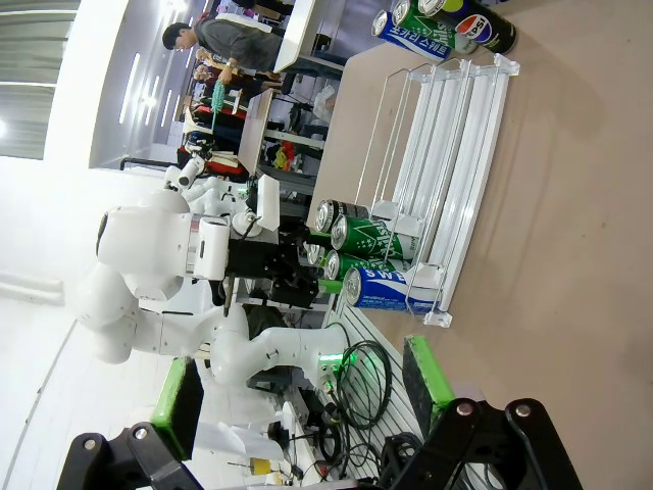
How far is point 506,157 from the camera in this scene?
43.1cm

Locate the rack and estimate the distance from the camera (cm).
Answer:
(459,153), 51.0 cm

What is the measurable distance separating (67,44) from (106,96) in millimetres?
816

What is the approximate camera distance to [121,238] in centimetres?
42.1

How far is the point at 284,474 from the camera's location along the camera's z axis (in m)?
1.157

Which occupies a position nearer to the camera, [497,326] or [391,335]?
[497,326]

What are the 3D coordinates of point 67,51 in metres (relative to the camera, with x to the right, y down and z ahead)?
(-2.780, -2.163, 2.848)

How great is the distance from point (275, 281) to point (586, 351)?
1.301ft

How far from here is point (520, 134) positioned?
0.410m

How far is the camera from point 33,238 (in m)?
3.339

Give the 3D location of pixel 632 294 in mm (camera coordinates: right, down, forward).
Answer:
(281, 38, 258)

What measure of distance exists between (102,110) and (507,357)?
446.2 cm

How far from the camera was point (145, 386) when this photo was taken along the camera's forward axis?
3.089 metres

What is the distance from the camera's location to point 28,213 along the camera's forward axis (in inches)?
127.44

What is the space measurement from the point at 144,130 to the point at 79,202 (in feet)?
6.483

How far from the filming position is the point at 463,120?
0.509 m

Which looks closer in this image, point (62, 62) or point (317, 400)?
point (317, 400)

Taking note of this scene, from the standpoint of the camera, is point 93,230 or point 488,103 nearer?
point 488,103
